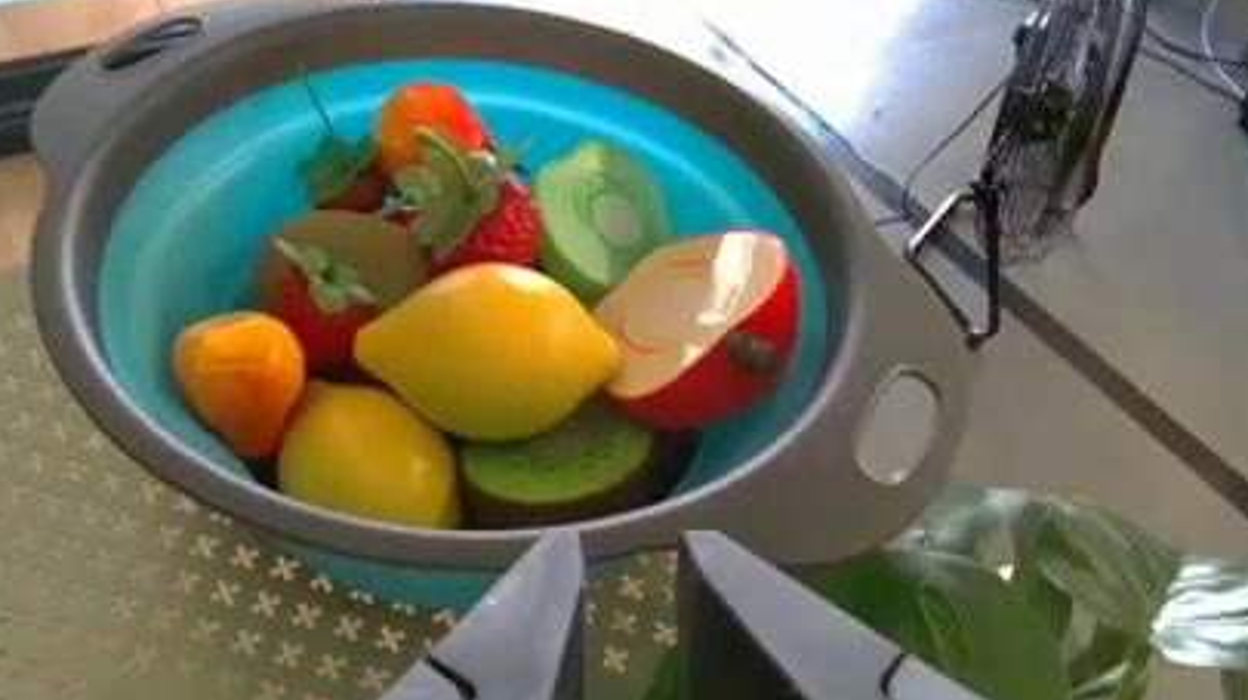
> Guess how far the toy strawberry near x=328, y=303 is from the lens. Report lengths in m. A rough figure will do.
0.25 m
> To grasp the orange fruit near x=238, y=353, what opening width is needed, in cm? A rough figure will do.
3 cm
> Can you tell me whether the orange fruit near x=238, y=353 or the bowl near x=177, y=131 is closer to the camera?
The orange fruit
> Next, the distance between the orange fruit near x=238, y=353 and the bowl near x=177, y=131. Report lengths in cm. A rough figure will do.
8 cm
